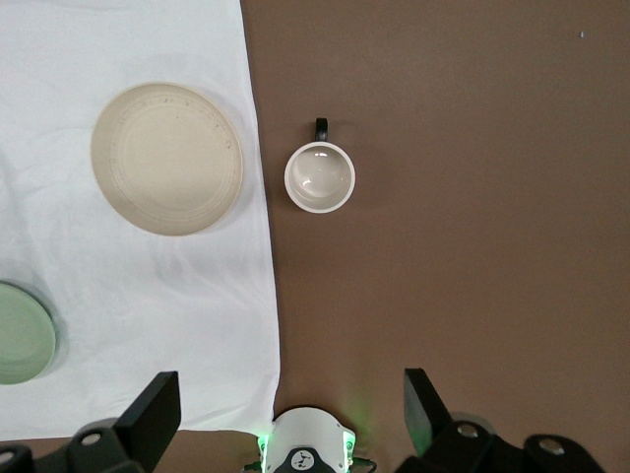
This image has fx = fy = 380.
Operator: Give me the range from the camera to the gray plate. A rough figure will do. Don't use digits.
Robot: fifty-nine centimetres
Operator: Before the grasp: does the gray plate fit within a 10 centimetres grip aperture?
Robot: no
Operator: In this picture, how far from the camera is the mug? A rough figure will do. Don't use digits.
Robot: sixty centimetres
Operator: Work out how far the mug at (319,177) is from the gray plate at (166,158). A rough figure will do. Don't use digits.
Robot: twenty-four centimetres
